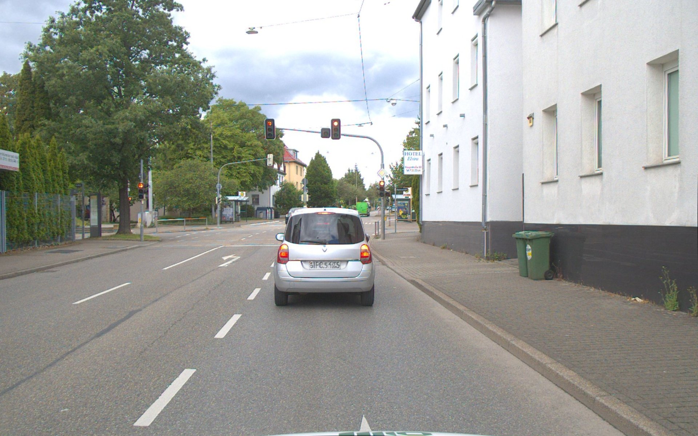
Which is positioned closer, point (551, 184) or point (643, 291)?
point (643, 291)

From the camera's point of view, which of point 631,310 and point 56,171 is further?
point 56,171

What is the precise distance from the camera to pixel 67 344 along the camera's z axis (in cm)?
681

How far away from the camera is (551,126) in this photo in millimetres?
12710

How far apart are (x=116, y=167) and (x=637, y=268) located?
30.9m

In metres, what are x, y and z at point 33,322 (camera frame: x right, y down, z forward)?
(-4.61, 1.48, 8.44)

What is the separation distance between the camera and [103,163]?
33.7 meters

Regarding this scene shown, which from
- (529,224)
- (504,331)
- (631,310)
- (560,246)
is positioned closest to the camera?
(504,331)

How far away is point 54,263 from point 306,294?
12.4m

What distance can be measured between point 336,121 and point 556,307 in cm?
2328

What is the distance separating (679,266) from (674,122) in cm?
209

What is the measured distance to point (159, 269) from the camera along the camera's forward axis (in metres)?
16.2

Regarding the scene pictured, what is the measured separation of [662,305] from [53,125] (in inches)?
1216

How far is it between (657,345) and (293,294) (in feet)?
17.7

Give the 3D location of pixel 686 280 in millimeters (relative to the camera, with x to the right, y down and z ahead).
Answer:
(4493, 857, 7950)

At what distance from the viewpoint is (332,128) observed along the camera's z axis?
30.8 m

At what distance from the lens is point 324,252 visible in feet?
29.8

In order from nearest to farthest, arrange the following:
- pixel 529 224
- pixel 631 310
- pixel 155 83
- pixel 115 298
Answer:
pixel 631 310, pixel 115 298, pixel 529 224, pixel 155 83

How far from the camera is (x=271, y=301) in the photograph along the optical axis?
10.1 m

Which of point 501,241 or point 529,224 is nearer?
point 529,224

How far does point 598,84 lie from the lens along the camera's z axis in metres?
10.3

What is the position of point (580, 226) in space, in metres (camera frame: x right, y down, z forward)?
(4.24, 0.22, 11.04)

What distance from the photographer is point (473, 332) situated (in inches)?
299
